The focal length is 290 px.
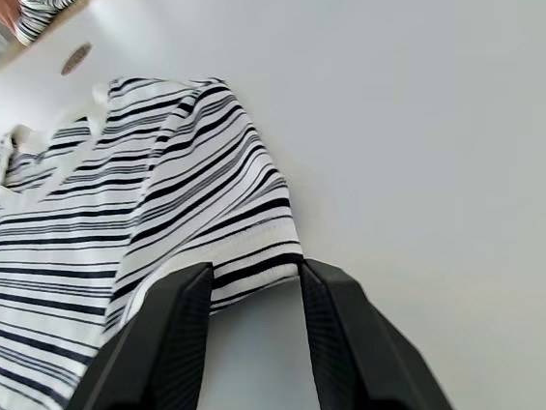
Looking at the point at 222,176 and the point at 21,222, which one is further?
the point at 21,222

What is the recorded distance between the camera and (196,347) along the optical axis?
76 millimetres

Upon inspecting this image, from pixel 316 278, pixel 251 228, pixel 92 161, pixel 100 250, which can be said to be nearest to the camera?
pixel 316 278

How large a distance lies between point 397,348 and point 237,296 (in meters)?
0.058

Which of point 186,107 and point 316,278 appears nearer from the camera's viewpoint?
point 316,278

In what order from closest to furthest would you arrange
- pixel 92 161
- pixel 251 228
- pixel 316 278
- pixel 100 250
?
1. pixel 316 278
2. pixel 251 228
3. pixel 100 250
4. pixel 92 161

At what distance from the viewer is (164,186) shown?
155 millimetres

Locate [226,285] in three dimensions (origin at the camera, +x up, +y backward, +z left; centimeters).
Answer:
(-2.9, -10.4, 1.7)

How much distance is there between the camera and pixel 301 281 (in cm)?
9.1

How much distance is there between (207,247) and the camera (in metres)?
0.118

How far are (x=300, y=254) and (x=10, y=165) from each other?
1.047 feet

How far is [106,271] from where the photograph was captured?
0.145 m

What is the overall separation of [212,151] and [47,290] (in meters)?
0.120

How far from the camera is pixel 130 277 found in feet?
0.442

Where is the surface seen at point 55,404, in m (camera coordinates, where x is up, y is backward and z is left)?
(-0.087, -0.118, 0.096)

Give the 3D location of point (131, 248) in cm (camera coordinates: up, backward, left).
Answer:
(-2.1, -14.3, 7.0)

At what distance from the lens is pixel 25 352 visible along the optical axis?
0.141m

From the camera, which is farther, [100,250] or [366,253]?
[100,250]

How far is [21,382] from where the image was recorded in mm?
133

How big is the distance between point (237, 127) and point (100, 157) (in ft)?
0.362

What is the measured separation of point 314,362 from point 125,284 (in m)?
0.098

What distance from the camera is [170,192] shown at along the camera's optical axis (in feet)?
0.497

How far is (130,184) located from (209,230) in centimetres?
7.9
